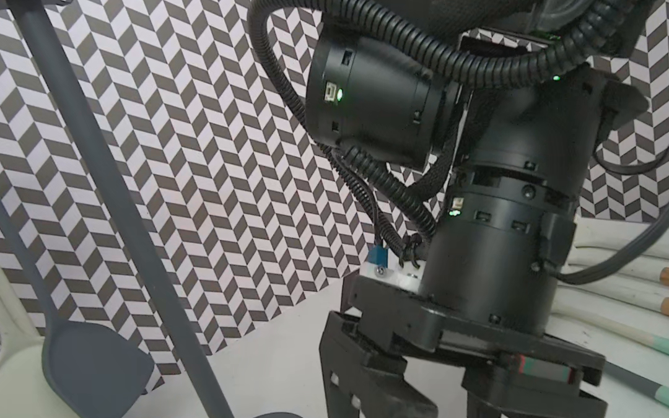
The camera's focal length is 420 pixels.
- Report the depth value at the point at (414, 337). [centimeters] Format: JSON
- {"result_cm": 14.6}
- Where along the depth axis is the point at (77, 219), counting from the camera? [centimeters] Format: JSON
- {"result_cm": 57.1}
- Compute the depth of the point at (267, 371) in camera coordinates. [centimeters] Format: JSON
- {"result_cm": 52.7}
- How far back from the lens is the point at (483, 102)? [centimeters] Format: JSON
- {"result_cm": 17.2}
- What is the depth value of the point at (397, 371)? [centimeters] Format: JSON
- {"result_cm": 16.4}
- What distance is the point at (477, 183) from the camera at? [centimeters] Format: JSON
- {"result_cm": 17.1}
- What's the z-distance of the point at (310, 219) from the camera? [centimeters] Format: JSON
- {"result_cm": 74.1}
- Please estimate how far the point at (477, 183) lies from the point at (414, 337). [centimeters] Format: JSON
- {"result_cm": 6.6}
